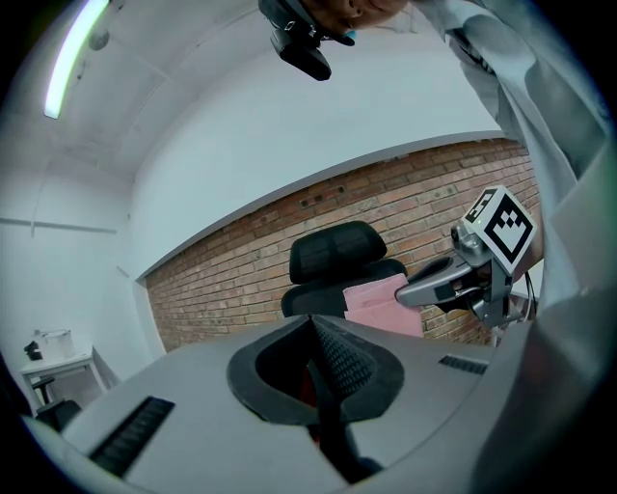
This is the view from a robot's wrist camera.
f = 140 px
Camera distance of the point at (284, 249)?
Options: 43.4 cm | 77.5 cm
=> 77.5 cm
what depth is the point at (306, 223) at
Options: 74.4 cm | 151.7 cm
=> 74.4 cm
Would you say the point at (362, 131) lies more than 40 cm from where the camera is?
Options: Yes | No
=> Yes
